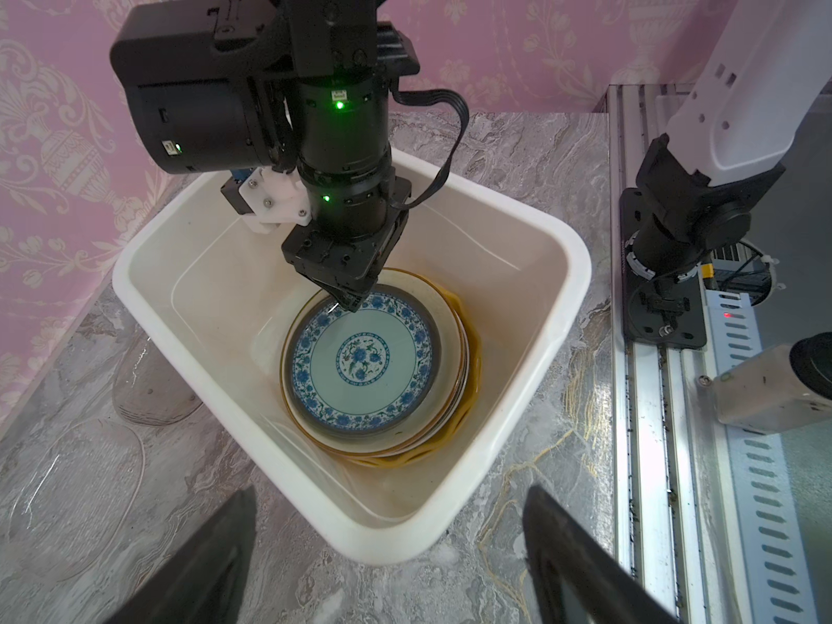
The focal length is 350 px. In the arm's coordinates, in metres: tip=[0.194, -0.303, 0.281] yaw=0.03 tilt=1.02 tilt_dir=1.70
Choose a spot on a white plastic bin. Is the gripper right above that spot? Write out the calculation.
White plastic bin: at (374, 542)
Where the gripper would land: (420, 516)
Gap right in the picture ≈ -0.023 m
Gap up in the picture ≈ -0.010 m
Picture right, in the arm's axes = (cos(yaw), sin(yaw)) = (cos(0.03), sin(0.03)) = (1.000, 0.030)
Picture up, in the arm's axes = (-sin(yaw), cos(yaw)) = (-0.030, 1.000)
Move = gap right × picture right + gap up × picture up = -0.023 × (1.000, 0.030) + (-0.010) × (-0.030, 1.000) = (-0.023, -0.011) m
New position = tip + move = (0.194, -0.303) + (-0.023, -0.011) = (0.171, -0.314) m
Length of the move = √((-0.023)² + (-0.011)²) = 0.025 m
Lined up (within 0.02 m)? 0.025 ≥ 0.02, so no
